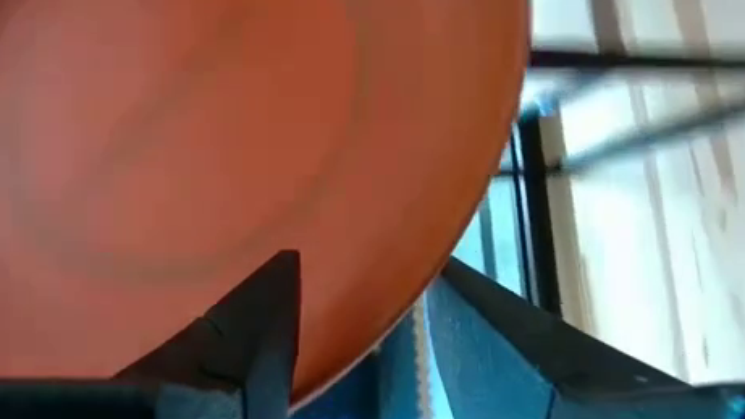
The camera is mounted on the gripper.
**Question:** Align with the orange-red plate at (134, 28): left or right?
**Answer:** Confirmed: left.

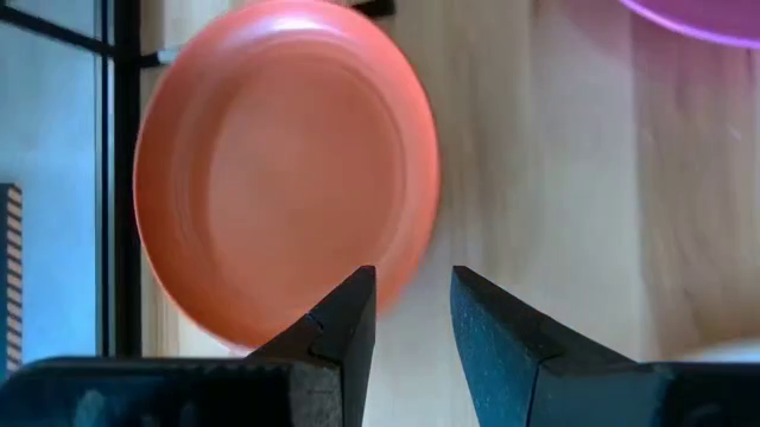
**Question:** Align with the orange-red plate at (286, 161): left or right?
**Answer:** Confirmed: left.

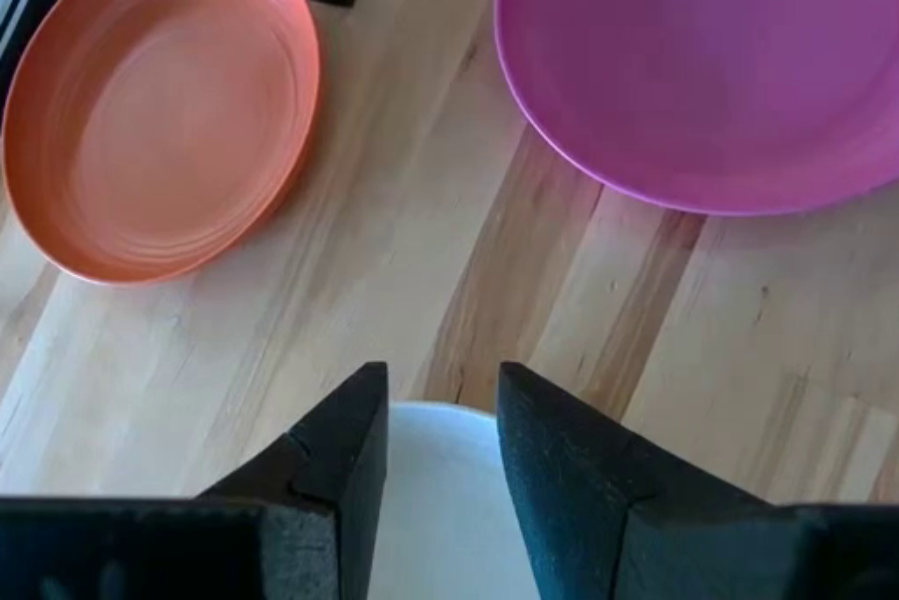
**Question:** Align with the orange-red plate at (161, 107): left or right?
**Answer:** Confirmed: left.

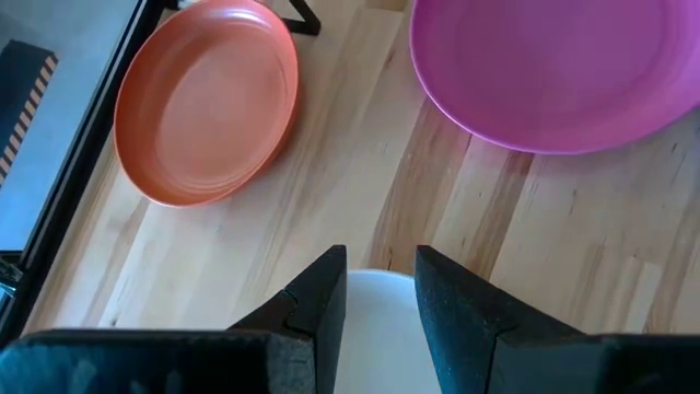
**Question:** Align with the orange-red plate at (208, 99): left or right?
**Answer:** Confirmed: left.

